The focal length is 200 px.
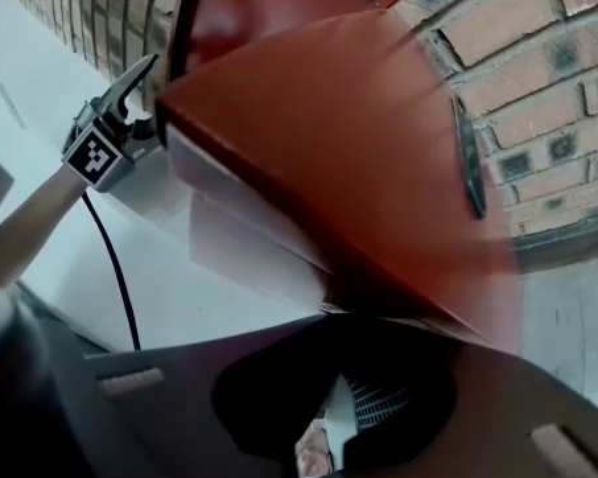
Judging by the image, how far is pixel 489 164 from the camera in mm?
176

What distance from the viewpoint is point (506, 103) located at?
0.351 ft

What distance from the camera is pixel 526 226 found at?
8.55 inches

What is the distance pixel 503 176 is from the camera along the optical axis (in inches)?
6.91

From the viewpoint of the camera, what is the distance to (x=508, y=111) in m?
0.111

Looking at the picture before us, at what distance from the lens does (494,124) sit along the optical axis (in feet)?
0.436

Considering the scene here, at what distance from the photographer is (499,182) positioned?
7.36 inches
